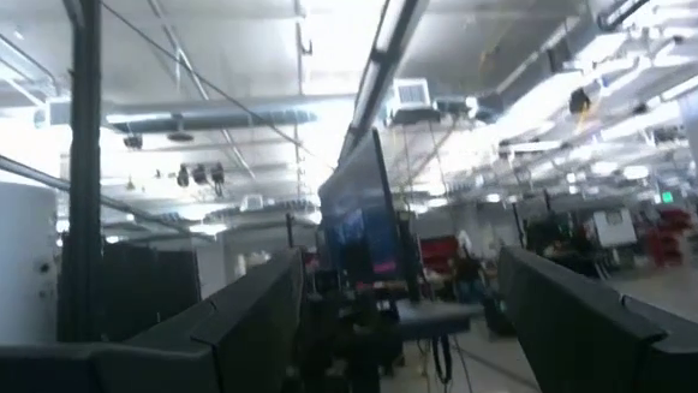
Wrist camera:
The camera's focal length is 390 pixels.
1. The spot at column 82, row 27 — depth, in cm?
74.3 centimetres
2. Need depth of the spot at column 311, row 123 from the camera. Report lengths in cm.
399.7 centimetres
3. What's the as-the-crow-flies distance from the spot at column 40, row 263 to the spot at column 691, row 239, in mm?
7665 millimetres
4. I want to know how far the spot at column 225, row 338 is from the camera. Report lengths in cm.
6.2 centimetres
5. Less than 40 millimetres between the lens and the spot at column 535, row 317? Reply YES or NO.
NO
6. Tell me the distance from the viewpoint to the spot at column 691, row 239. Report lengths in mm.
4983 millimetres
